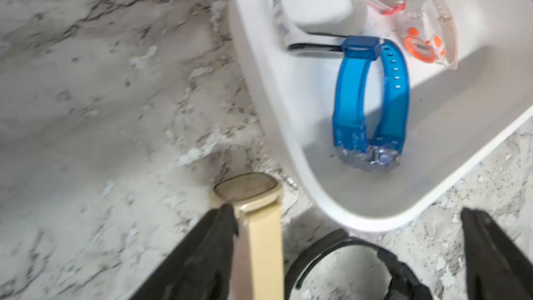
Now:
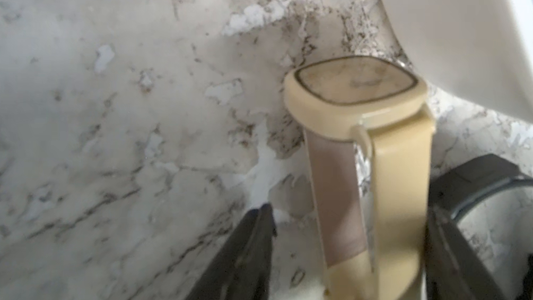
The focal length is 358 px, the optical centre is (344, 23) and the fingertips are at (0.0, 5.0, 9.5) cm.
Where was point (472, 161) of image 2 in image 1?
[329, 233]
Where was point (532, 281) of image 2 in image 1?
out of view
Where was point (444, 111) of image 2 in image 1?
[313, 203]
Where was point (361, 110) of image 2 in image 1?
[244, 202]
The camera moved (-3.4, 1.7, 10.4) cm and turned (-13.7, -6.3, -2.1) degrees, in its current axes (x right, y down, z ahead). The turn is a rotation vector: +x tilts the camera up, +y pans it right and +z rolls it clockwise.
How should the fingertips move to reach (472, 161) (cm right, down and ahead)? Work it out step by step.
Match in image 1: (329, 233)
Lens distortion: small
With the camera's turn undone = (329, 233) rotated by (13.7, 6.3, 2.1) degrees = (363, 130)
Shift in x = 363 − 472 = -109 px
Pixels from centre = 363 − 344 = 19 px
Depth = (focal length × move right − pixels from centre × move ahead) ÷ shift = (358 × (-3.4) − 19 × 10.4) ÷ (-109) = (-1217.2 − 197.6) ÷ (-109) = -1414.8 ÷ (-109) = 13.0 cm
Right of the camera ≈ 4.7 cm
Down from the camera ≈ 4.7 cm
Offset = (right, down, depth) − fingertips = (4.7, 4.7, 13.0) − (0.0, 5.0, 9.5) = (4.7, -0.3, 3.5) cm
Between the fingers? no
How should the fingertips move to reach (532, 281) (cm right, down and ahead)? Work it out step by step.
Match in image 1: out of view, so can't triangulate
Depth ≈ 14.1 cm
Right of the camera ≈ 7.4 cm
Down from the camera ≈ 9.5 cm
Offset = (right, down, depth) − fingertips = (7.4, 9.5, 14.1) − (0.0, 5.0, 9.5) = (7.4, 4.5, 4.6) cm
Between the fingers? no
